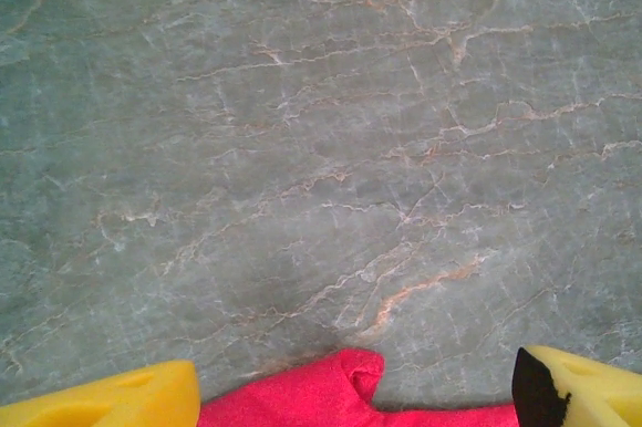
Operator: Determine whether the red cloth at pixel <306, 418> is within 0.4m of the end-effector fingertips.
Robot: Yes.
